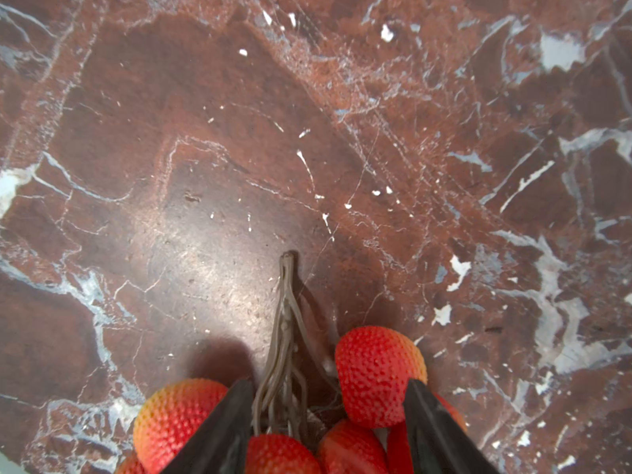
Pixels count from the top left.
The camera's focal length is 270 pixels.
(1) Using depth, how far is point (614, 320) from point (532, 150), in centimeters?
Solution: 9.4 centimeters
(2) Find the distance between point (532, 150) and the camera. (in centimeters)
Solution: 12.3 centimeters
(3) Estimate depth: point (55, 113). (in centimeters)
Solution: 13.1 centimeters
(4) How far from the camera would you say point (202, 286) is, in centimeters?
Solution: 13.8 centimeters
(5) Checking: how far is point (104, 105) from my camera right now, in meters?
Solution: 0.129 meters
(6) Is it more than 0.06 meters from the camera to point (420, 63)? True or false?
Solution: true
